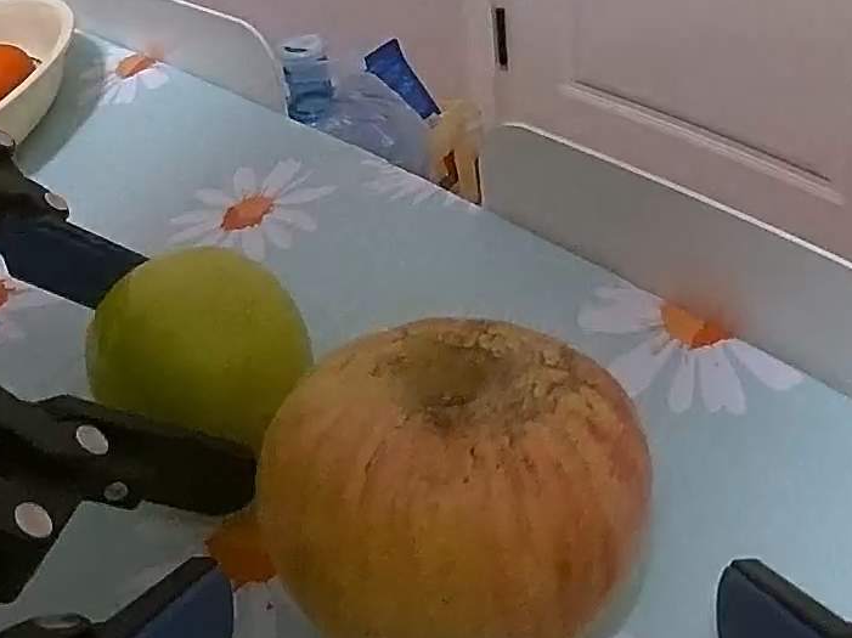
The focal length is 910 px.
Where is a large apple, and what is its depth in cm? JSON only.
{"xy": [452, 501], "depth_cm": 14.1}
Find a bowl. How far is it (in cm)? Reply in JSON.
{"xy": [40, 23], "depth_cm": 39.5}
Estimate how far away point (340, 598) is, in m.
0.148
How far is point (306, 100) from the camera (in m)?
1.022
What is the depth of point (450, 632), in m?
0.145
